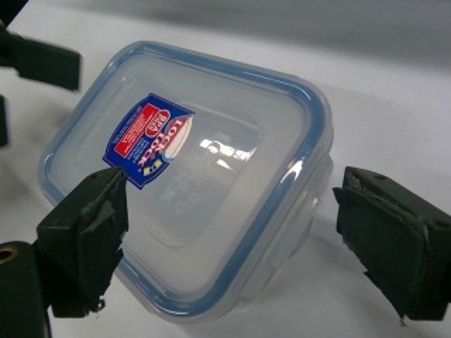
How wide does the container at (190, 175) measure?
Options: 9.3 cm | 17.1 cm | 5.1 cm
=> 9.3 cm
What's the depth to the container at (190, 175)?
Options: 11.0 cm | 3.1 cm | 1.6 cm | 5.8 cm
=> 11.0 cm
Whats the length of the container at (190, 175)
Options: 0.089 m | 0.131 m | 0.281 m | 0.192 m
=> 0.131 m
